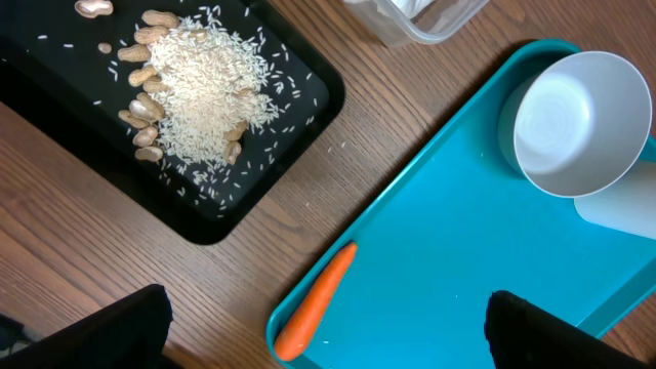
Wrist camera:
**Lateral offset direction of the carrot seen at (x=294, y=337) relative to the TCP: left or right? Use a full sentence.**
The carrot seen at (x=294, y=337) is positioned to the gripper's left.

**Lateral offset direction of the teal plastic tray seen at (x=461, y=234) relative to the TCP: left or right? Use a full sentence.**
The teal plastic tray seen at (x=461, y=234) is positioned to the gripper's right.

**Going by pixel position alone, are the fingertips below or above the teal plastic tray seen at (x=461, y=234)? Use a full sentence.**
In the photo, the fingertips are below the teal plastic tray seen at (x=461, y=234).

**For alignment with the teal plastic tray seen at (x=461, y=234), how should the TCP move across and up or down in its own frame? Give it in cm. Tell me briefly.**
Move 14 cm to the right and 12 cm down.

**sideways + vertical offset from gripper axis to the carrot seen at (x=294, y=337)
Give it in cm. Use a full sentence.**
It's 3 cm to the left and 20 cm down in the gripper's frame.

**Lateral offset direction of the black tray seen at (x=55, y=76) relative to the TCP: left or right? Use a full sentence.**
The black tray seen at (x=55, y=76) is positioned to the gripper's left.

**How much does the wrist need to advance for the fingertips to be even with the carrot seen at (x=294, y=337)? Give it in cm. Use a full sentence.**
The axial distance from the jaws to the carrot seen at (x=294, y=337) is 15 cm.

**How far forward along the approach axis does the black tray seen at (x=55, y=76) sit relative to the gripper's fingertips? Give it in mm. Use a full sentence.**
The gripper's remaining advance to be level with the black tray seen at (x=55, y=76) is 216 mm.

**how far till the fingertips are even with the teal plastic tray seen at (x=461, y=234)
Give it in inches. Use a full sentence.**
In the pointing direction, the distance still to close between the jaws and the teal plastic tray seen at (x=461, y=234) is 8 in.

